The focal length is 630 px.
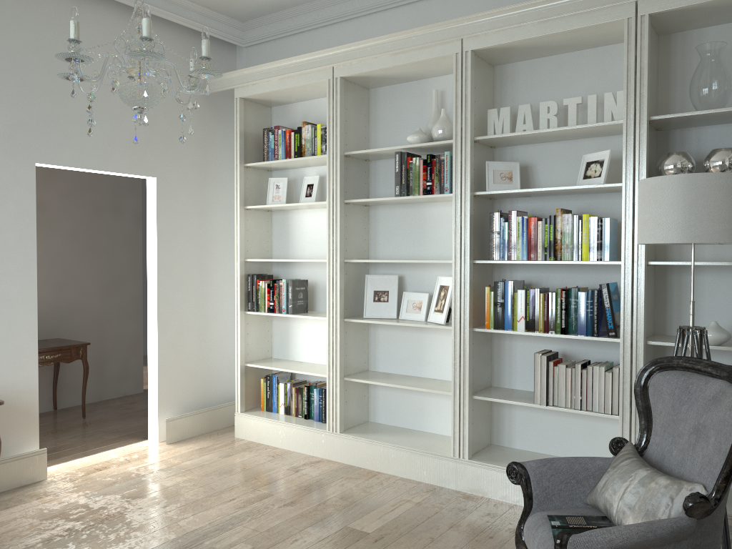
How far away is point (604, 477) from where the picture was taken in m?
2.43

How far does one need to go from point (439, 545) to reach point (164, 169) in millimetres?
3315

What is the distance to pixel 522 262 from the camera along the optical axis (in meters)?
3.62

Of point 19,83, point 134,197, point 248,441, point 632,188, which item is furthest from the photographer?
point 134,197

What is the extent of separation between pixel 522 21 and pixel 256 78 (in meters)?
2.06

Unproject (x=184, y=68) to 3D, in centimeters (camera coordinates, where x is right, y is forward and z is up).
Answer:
(-142, 494, 160)

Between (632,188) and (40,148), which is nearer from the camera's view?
(632,188)

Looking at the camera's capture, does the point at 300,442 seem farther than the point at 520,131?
Yes

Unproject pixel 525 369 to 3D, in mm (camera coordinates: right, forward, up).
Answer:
(1000, 3969, -598)

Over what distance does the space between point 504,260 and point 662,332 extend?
3.11ft

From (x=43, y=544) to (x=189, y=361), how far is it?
2.04 meters

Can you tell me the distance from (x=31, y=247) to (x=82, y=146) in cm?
77

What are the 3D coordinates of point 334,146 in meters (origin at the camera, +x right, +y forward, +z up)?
(-0.22, 4.33, 0.87)

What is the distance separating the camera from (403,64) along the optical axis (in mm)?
4009

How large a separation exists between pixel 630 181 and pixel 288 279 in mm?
2548

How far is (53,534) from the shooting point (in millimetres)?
3220

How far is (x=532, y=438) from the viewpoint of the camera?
396 cm

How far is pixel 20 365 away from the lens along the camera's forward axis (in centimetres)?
396

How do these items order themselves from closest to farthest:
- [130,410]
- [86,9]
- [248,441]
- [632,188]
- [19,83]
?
[632,188] < [19,83] < [86,9] < [248,441] < [130,410]

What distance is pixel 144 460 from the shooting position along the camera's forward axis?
4394 mm

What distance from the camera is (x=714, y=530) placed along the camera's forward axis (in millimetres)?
2072

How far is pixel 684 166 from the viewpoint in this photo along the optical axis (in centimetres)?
313

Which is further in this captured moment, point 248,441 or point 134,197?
point 134,197
